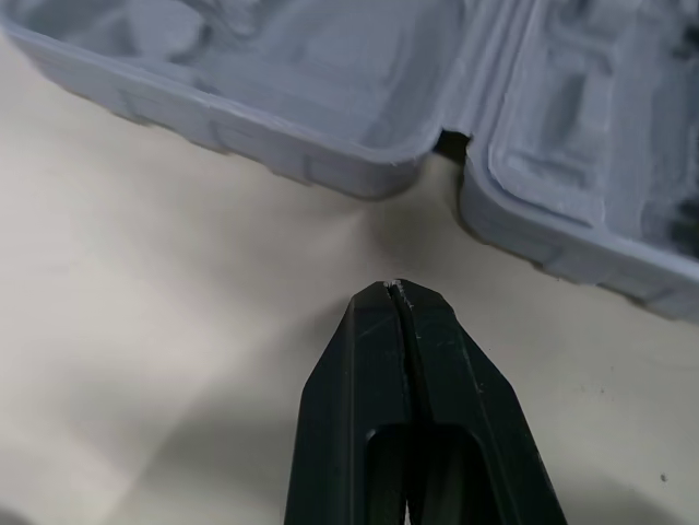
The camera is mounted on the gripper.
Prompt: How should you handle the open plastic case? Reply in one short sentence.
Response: Grip it gently by its outer rim so the hinged halves don't swing or bend.

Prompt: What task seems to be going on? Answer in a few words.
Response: Possibly approaching an open plastic case

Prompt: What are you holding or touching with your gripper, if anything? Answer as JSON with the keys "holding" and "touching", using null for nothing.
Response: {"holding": null, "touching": null}

Prompt: Compute the depth of pixel 402,353 in camera coordinates.
Response: 6.7 centimeters.

